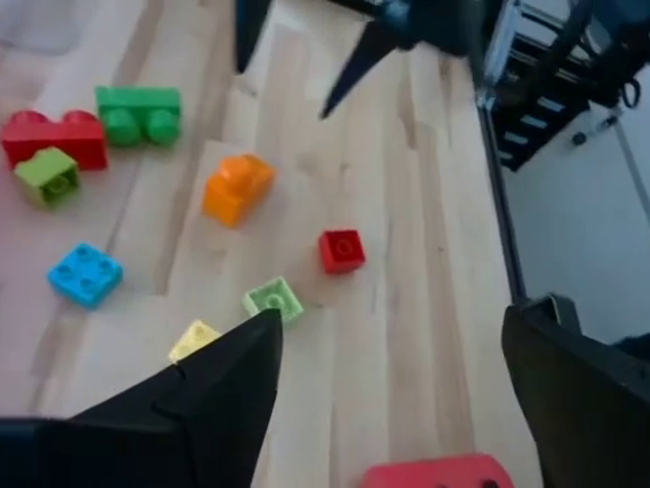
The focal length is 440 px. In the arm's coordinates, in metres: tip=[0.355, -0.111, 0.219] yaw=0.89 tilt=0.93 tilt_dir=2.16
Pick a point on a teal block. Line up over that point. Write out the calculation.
Teal block: at (274, 296)
Spot straight below the gripper: (246, 437)
Error right in the picture ≈ 0.006 m
Error up in the picture ≈ 0.096 m
Picture right, in the arm's axes = (cos(yaw), sin(yaw)) = (cos(0.89), sin(0.89)) = (0.629, 0.777)
Picture up, in the arm's axes = (-sin(yaw), cos(yaw)) = (-0.777, 0.629)
Move = error right × picture right + error up × picture up = 0.006 × (0.629, 0.777) + 0.096 × (-0.777, 0.629) = (-0.071, 0.065) m
Goal = tip + move = (0.355, -0.111) + (-0.071, 0.065) = (0.284, -0.046) m
Distance to move = √((-0.071)² + 0.065²) = 0.096 m
Lined up already (within 0.02 m)? 0.096 ≥ 0.02, so no
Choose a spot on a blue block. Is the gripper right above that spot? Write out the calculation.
Blue block: at (87, 273)
Spot straight below the gripper: (246, 437)
Error right in the picture ≈ -0.120 m
Error up in the picture ≈ 0.092 m
Picture right, in the arm's axes = (cos(yaw), sin(yaw)) = (cos(0.89), sin(0.89)) = (0.629, 0.777)
Picture up, in the arm's axes = (-sin(yaw), cos(yaw)) = (-0.777, 0.629)
Move = error right × picture right + error up × picture up = -0.120 × (0.629, 0.777) + 0.092 × (-0.777, 0.629) = (-0.147, -0.035) m
Goal = tip + move = (0.355, -0.111) + (-0.147, -0.035) = (0.208, -0.146) m
Distance to move = √((-0.147)² + (-0.035)²) = 0.151 m
Lined up (within 0.02 m)? 0.151 ≥ 0.02, so no
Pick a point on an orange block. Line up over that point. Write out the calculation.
Orange block: at (240, 182)
Spot straight below the gripper: (246, 437)
Error right in the picture ≈ -0.033 m
Error up in the picture ≈ 0.170 m
Picture right, in the arm's axes = (cos(yaw), sin(yaw)) = (cos(0.89), sin(0.89)) = (0.629, 0.777)
Picture up, in the arm's axes = (-sin(yaw), cos(yaw)) = (-0.777, 0.629)
Move = error right × picture right + error up × picture up = -0.033 × (0.629, 0.777) + 0.170 × (-0.777, 0.629) = (-0.153, 0.081) m
Goal = tip + move = (0.355, -0.111) + (-0.153, 0.081) = (0.202, -0.030) m
Distance to move = √((-0.153)² + 0.081²) = 0.173 m
Lined up already (within 0.02 m)? 0.173 ≥ 0.02, so no
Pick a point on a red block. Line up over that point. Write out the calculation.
Red block: at (33, 134)
Spot straight below the gripper: (246, 437)
Error right in the picture ≈ -0.178 m
Error up in the picture ≈ 0.184 m
Picture right, in the arm's axes = (cos(yaw), sin(yaw)) = (cos(0.89), sin(0.89)) = (0.629, 0.777)
Picture up, in the arm's axes = (-sin(yaw), cos(yaw)) = (-0.777, 0.629)
Move = error right × picture right + error up × picture up = -0.178 × (0.629, 0.777) + 0.184 × (-0.777, 0.629) = (-0.255, -0.023) m
Goal = tip + move = (0.355, -0.111) + (-0.255, -0.023) = (0.100, -0.134) m
Distance to move = √((-0.255)² + (-0.023)²) = 0.256 m
Lined up already (within 0.02 m)? 0.256 ≥ 0.02, so no
